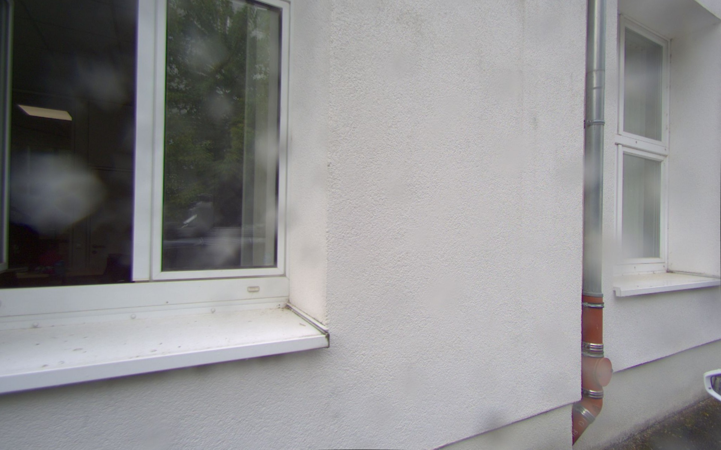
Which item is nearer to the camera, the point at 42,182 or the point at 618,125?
the point at 618,125

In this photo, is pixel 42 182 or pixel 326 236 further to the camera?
pixel 42 182

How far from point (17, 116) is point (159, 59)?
6941mm

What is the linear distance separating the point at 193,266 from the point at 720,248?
6.18 metres

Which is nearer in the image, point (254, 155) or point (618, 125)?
point (254, 155)

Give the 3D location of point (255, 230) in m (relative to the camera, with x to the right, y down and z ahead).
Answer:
(-0.61, 0.02, 2.10)

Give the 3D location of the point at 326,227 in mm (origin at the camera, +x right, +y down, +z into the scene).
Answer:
(-141, -1, 1414)

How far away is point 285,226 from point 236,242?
79 centimetres

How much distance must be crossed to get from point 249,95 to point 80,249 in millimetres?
4594

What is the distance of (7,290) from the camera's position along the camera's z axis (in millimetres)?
3089

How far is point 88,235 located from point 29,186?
3026 mm

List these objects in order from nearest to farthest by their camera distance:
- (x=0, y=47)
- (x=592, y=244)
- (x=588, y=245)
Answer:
1. (x=0, y=47)
2. (x=588, y=245)
3. (x=592, y=244)

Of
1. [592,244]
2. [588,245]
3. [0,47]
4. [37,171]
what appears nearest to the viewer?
[0,47]

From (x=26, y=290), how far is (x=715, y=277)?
6.44 m

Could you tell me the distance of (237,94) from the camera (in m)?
2.13

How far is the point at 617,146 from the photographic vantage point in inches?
130

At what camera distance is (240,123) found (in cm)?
216

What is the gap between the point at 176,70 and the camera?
1.44 meters

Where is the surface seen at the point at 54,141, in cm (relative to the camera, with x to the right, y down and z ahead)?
(-604, -162, 724)

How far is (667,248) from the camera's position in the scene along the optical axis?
3686mm

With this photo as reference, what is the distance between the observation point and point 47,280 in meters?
3.56

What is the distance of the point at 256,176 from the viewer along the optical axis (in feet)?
6.66

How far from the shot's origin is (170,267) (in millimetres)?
5665
